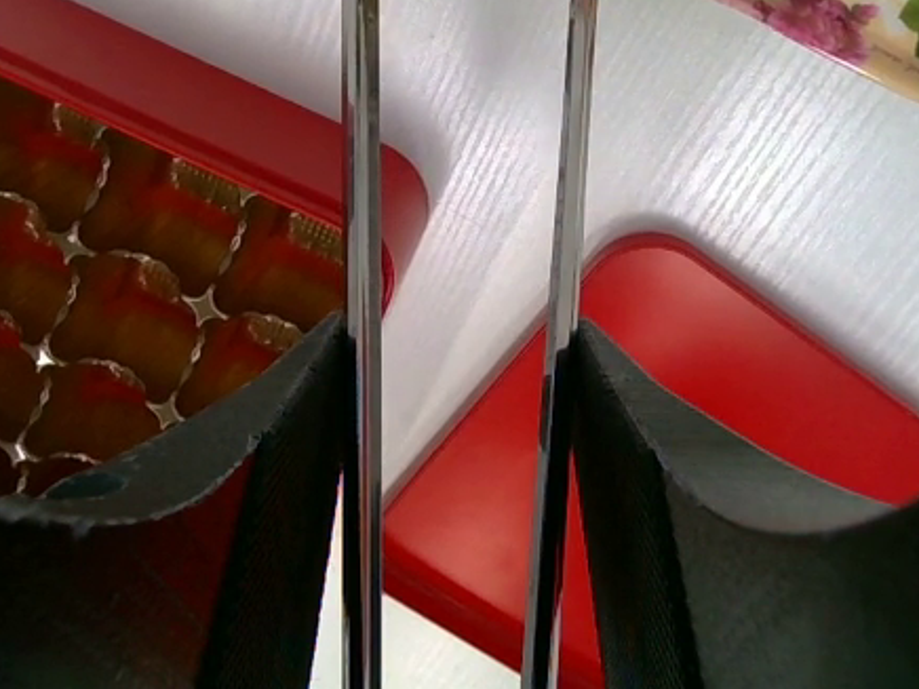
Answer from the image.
Question: To push the red lid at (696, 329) aside, should the gripper travel along the left or right part of the frame?
Answer: Right.

Question: Is the left half of the image free of the red lid?
Answer: Yes.

